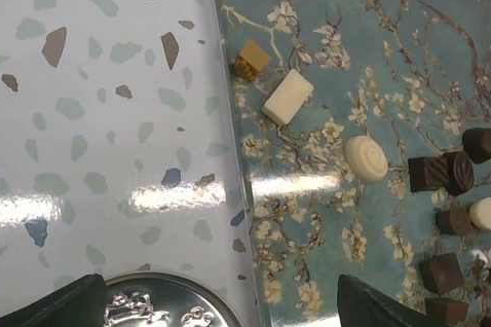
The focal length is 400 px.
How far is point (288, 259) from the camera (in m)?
0.284
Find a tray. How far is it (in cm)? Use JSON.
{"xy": [414, 56], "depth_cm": 33.2}
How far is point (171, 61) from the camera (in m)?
0.276
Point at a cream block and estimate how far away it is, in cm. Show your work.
Position in the image: (289, 97)
Edge pixels: (271, 119), (304, 78)
Apparent size = sqrt((304 - 271)**2 + (119 - 78)**2) = 53 px
True size ~ 3.8 cm
Depth = focal length * true size / apparent size = 400 * 3.8 / 53 = 28.7 cm
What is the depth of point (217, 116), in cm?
28.2
